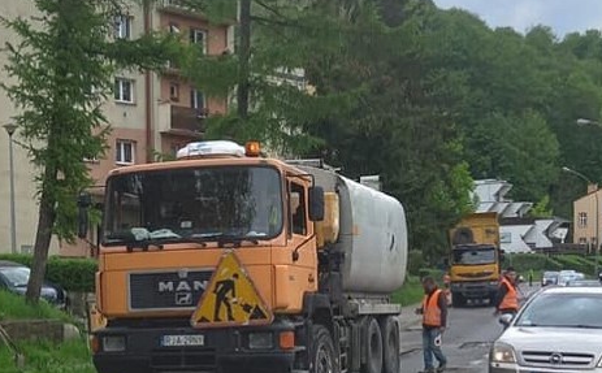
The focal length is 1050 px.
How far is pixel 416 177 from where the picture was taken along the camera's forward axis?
42.4 m

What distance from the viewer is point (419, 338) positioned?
2806 cm

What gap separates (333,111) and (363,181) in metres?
6.98

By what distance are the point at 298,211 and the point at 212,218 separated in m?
1.11

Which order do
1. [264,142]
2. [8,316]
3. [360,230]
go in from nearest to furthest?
[360,230], [8,316], [264,142]

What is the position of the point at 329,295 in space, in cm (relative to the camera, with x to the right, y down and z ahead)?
(38, 146, 1401)

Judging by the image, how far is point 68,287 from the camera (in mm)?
29273

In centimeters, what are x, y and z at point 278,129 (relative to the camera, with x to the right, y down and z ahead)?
(-53, -136, 2513)

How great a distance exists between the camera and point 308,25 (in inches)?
982

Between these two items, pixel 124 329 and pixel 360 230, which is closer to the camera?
pixel 124 329

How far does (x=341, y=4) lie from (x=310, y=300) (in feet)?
46.8

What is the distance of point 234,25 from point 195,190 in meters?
14.5

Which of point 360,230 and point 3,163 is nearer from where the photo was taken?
point 360,230

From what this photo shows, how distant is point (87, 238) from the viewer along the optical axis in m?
16.0

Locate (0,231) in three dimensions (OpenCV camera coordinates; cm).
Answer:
(-1139, 173, 3960)

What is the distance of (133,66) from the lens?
19892 mm

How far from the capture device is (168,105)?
44906mm

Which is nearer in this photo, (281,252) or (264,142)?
(281,252)

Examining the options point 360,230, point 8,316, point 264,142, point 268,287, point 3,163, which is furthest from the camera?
point 3,163

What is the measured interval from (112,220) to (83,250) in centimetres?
2887

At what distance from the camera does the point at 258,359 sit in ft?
39.7

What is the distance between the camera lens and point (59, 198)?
755 inches

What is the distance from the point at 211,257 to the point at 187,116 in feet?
111
